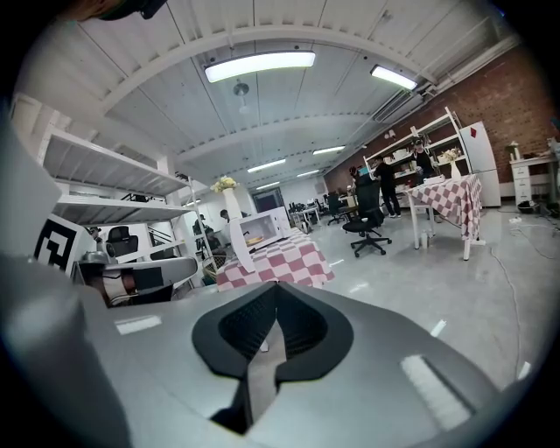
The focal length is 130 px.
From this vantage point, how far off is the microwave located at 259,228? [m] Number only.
1.20
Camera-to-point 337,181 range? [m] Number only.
5.41
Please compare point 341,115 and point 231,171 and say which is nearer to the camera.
point 341,115
